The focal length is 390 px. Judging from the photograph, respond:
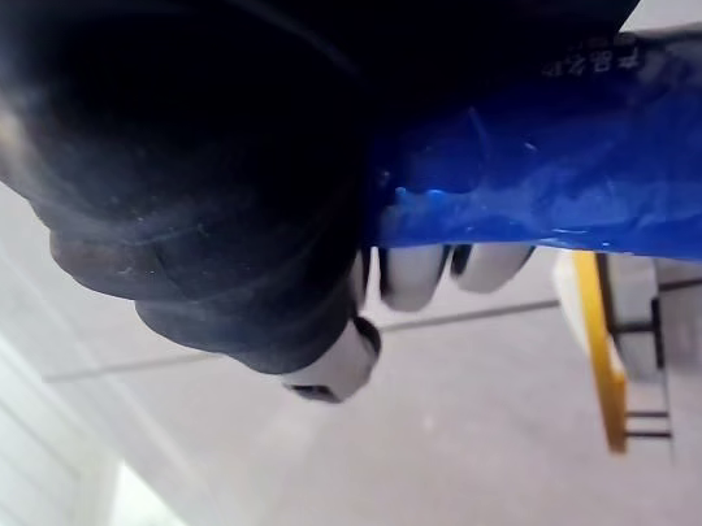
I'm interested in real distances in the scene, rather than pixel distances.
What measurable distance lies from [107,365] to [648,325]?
3.118 feet

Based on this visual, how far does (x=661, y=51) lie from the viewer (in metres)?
0.07

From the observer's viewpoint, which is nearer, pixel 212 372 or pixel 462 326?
pixel 462 326

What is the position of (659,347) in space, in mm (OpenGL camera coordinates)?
(197, -54, -240)

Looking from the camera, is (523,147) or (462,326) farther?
(462,326)

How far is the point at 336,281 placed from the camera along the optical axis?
8.1cm

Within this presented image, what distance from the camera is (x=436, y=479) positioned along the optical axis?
0.59 meters

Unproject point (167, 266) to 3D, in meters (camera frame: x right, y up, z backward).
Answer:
(-0.031, -0.001, -0.067)

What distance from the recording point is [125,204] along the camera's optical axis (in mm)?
59

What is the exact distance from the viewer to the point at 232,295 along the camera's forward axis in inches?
2.76

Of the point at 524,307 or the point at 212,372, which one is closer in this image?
the point at 524,307

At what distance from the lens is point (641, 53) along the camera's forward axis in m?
0.07

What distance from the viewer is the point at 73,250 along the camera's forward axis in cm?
7.1

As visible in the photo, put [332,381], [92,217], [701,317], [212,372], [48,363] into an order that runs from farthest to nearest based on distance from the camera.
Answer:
1. [48,363]
2. [212,372]
3. [701,317]
4. [332,381]
5. [92,217]

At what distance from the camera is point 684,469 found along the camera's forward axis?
1.443 ft

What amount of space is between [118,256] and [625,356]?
297mm

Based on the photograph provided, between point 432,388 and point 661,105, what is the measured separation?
48.0 cm

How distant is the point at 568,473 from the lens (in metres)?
0.49

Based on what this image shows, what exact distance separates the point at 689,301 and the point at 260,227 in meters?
0.45

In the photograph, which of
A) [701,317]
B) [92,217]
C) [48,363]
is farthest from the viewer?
[48,363]

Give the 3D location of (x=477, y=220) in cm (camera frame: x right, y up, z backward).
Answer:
(2.6, 0.9, -8.0)

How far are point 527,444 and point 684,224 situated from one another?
513mm

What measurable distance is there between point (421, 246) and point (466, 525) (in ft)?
2.37
